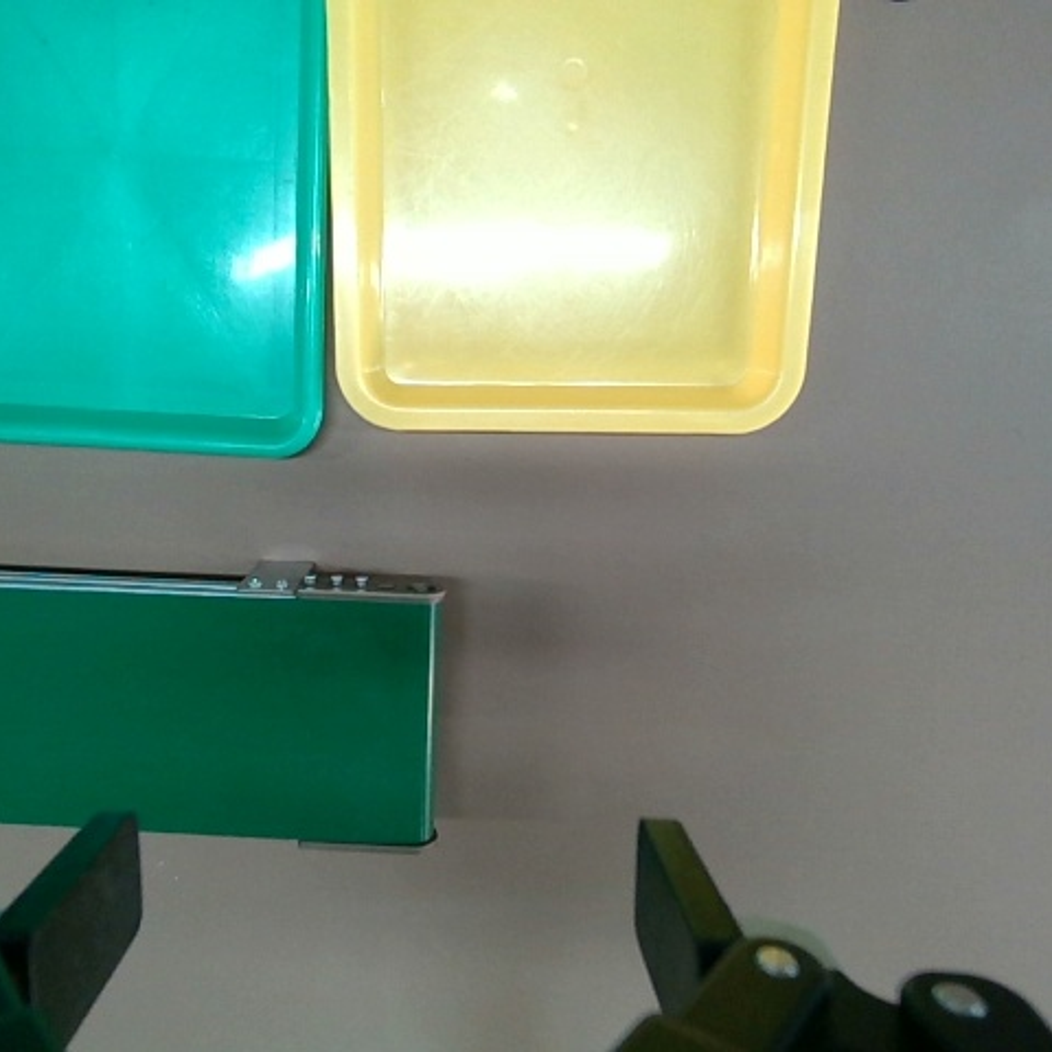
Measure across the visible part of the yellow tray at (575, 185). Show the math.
True size ~ 26.3 cm
Edges: (334, 216), (818, 216)
Size in pixels = 818 - 334 = 484 px
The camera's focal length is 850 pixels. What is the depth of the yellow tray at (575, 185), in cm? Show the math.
Distance = focal length * true size / size in pixels = 850 * 26.3 / 484 = 46.2 cm
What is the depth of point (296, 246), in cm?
48.9
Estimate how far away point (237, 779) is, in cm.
49.3
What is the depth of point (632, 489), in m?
0.516
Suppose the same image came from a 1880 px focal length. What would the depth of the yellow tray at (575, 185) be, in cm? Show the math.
Distance = focal length * true size / size in pixels = 1880 * 26.3 / 484 = 102.2 cm
